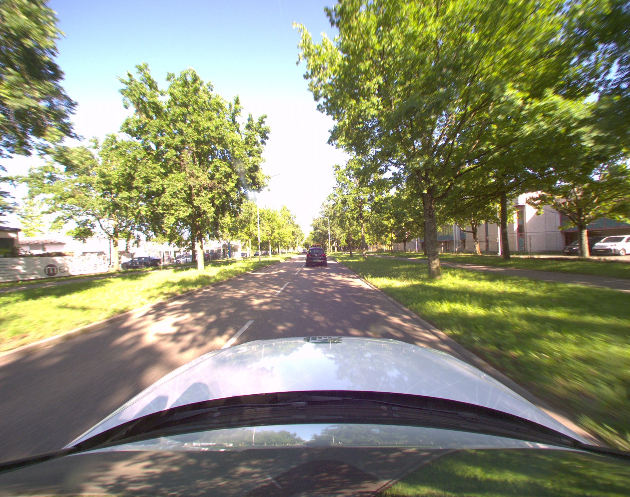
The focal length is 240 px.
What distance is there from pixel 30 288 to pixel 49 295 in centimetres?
280

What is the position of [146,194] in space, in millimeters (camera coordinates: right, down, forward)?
(-10345, -3109, 14129)

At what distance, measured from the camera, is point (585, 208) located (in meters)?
14.3

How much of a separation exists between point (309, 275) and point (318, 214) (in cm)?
4456

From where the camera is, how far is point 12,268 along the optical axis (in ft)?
52.1

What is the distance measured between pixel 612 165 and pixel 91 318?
25106 mm

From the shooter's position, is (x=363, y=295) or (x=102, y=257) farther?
(x=102, y=257)

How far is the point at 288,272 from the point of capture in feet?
51.5

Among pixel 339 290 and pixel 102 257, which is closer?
pixel 339 290

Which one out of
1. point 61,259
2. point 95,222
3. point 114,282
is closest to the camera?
point 114,282

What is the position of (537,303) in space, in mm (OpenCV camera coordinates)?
(4844, 1249, 5234)

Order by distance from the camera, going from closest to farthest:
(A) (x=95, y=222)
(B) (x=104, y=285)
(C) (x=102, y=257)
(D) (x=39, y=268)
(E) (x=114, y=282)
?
1. (B) (x=104, y=285)
2. (E) (x=114, y=282)
3. (D) (x=39, y=268)
4. (A) (x=95, y=222)
5. (C) (x=102, y=257)

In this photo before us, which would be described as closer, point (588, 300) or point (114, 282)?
point (588, 300)

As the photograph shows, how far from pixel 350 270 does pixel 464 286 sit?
884 centimetres

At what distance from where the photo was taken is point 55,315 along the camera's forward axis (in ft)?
18.9

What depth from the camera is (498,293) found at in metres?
6.56

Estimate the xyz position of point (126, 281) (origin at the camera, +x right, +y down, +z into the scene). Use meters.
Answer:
(-9.92, 1.74, 12.09)

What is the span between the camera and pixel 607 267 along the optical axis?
983 cm

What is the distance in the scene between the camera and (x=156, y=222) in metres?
20.0

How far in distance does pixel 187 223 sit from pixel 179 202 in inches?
178

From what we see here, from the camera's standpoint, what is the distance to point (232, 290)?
376 inches

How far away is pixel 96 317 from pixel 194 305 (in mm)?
2127

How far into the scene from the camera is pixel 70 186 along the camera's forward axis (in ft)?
53.8
